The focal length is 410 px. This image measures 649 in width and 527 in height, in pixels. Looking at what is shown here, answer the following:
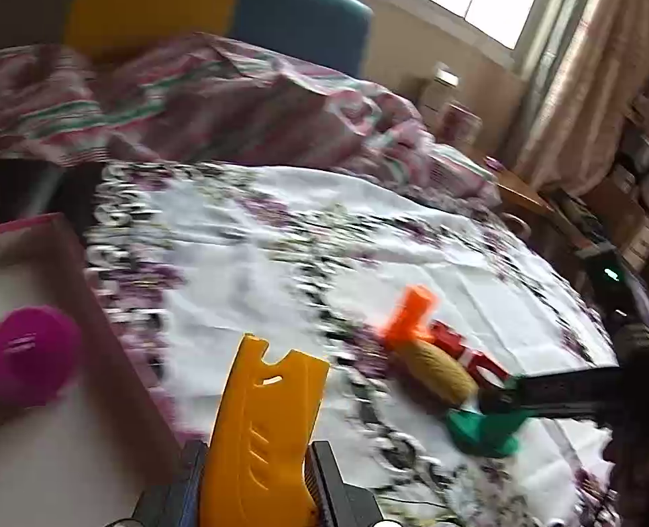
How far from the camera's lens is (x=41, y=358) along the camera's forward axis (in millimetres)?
176

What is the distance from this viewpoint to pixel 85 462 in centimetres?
16.5

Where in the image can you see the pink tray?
(113, 346)

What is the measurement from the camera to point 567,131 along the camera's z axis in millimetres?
1471

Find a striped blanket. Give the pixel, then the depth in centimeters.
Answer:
[157, 102], 65.3 centimeters

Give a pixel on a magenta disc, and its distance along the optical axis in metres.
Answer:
[30,356], 0.174 metres

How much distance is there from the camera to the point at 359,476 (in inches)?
9.05

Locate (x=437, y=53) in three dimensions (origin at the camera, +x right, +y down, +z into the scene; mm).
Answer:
(450, -804, 1386)

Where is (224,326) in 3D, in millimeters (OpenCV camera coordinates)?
(-73, 46, 293)

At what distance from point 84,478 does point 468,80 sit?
68.37 inches

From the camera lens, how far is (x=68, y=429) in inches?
6.88

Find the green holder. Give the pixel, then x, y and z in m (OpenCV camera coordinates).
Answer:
(486, 428), at (0.131, 0.121, 0.287)

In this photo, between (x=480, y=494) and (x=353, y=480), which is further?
(x=480, y=494)

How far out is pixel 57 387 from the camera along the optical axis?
182 millimetres

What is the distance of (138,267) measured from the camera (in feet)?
1.006

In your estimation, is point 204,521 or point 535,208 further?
point 535,208

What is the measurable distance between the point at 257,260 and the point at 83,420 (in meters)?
0.224

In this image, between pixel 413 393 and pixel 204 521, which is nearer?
pixel 204 521

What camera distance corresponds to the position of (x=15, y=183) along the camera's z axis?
0.359m

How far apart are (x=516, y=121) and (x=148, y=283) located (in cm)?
182.4

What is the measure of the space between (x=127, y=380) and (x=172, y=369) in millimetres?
40
